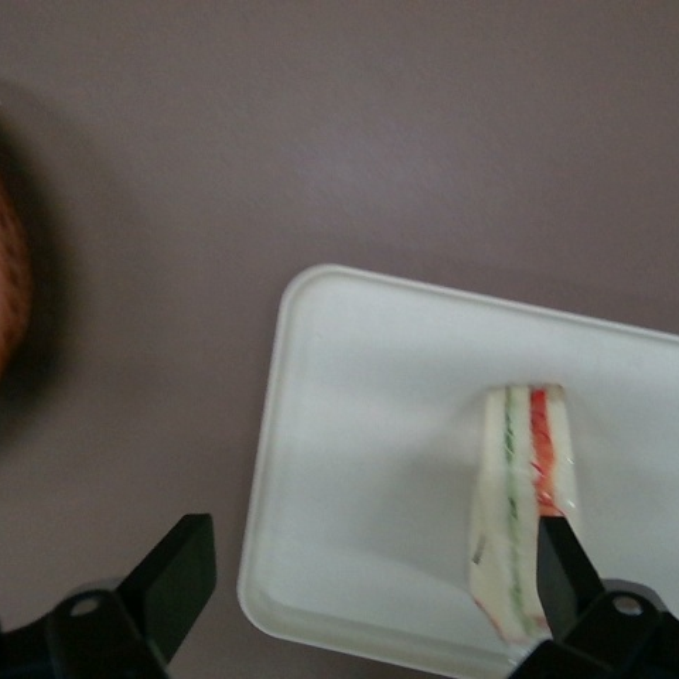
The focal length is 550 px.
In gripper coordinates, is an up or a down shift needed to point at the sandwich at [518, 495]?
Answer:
Down
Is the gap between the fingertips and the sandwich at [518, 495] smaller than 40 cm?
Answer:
Yep
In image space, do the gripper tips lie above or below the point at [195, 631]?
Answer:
Above
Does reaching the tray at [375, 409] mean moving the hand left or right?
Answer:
Left
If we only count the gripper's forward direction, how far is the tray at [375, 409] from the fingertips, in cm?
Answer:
20.1 cm
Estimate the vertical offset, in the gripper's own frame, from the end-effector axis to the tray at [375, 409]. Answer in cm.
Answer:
2.3 cm down
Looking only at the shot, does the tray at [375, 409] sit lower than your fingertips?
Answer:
Nope
